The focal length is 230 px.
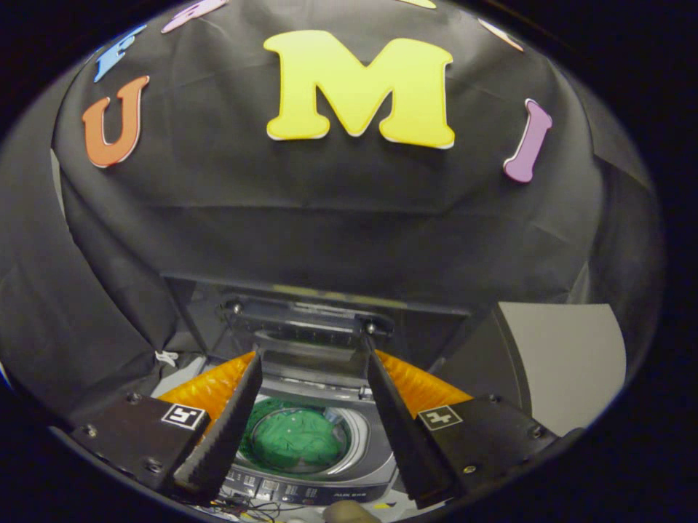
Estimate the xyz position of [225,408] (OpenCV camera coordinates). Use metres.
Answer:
(-0.050, 0.073, 0.071)

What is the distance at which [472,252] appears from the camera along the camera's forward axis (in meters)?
0.559

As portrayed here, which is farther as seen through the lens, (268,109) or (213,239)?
(213,239)

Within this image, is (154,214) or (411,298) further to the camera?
(411,298)

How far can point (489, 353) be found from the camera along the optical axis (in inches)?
8.92

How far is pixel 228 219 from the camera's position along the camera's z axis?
1.582 ft

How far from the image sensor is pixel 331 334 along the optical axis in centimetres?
19.0

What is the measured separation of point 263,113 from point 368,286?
54.0cm

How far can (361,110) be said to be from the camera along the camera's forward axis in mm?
339

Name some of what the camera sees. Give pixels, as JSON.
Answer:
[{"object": "small top-loading washing machine", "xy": [314, 476]}, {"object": "clothes", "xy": [296, 440]}]

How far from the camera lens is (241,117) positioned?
33.4cm

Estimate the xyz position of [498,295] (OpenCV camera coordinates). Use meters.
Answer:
(0.502, 0.125, 0.652)

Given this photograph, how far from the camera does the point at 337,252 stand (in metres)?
0.551

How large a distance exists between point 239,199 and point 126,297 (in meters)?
0.788

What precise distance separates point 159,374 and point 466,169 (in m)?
1.529

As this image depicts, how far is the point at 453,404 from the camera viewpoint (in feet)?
0.236

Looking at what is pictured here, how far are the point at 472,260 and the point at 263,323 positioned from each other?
0.567 m

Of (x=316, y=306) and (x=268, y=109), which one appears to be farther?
(x=268, y=109)
